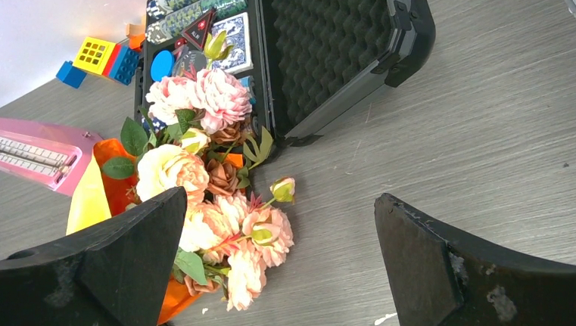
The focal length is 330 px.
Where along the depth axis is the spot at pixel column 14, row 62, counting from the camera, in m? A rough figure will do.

0.65 metres

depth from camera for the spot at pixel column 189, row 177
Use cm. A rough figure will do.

33 centimetres

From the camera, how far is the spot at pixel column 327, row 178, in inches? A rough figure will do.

16 inches

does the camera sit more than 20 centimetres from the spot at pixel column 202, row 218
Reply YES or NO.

YES

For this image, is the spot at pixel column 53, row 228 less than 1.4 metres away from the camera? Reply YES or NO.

YES

